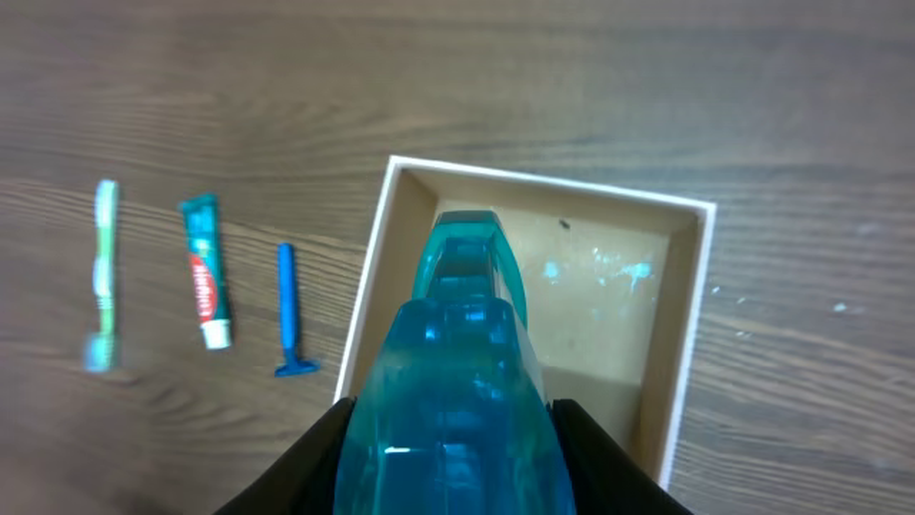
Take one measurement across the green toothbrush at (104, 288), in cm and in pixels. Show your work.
Actual span ≈ 19.4 cm
Edge pixels: (99, 372), (112, 180)
Apparent span = √((112 - 99)² + (372 - 180)²) = 192 px
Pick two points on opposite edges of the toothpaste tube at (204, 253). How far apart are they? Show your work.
Actual span ≈ 14.4 cm
Edge pixels: (198, 197), (214, 348)
Apparent span = √((214 - 198)² + (348 - 197)²) = 152 px
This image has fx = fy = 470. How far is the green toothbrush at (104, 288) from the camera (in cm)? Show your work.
Distance from the camera = focal length · actual span / apparent span = 470 · 19.4 / 192 = 47.5 cm
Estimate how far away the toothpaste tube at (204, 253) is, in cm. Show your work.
Distance from the camera = focal length · actual span / apparent span = 470 · 14.4 / 152 = 44.5 cm
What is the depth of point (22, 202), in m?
0.504
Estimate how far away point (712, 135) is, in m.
0.340
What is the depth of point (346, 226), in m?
0.404
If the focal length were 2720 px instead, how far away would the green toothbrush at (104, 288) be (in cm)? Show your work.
Distance from the camera = focal length · actual span / apparent span = 2720 · 19.4 / 192 = 274.8 cm
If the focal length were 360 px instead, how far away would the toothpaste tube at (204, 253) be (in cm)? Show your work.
Distance from the camera = focal length · actual span / apparent span = 360 · 14.4 / 152 = 34.1 cm
